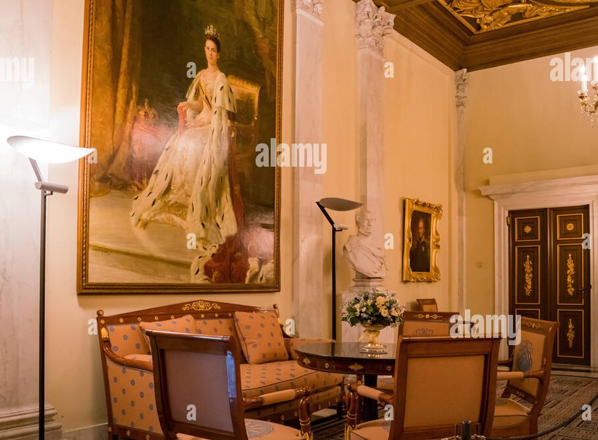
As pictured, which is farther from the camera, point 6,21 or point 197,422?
point 6,21

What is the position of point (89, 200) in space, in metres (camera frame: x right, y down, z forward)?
(-1.71, -0.16, 4.98)

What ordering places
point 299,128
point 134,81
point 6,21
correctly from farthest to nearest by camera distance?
point 299,128 > point 134,81 > point 6,21

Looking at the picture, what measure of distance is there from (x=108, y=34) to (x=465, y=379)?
398 cm

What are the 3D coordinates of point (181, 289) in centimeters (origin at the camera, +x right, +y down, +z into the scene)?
(-111, 65, 581)

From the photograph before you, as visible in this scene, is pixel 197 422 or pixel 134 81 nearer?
pixel 197 422

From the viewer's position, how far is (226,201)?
6353 mm

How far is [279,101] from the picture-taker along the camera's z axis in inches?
282

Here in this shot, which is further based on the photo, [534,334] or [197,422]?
[534,334]

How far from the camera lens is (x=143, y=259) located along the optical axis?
17.8 ft

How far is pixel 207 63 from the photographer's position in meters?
6.17

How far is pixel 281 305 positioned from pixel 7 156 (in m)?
3.71

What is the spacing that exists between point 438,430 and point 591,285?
26.6ft

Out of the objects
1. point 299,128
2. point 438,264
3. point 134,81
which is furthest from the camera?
point 438,264

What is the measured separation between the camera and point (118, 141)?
5.24 m

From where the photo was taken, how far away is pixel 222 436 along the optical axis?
3056 millimetres

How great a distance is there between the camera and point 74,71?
4958 mm

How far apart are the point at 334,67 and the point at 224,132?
257 cm

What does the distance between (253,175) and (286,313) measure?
1.70 m

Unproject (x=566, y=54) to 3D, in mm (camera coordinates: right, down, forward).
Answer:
(4761, -2956, 10889)

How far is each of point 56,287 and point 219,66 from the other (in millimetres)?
2837

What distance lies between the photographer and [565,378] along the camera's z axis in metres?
9.29

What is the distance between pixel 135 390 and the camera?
14.9 ft
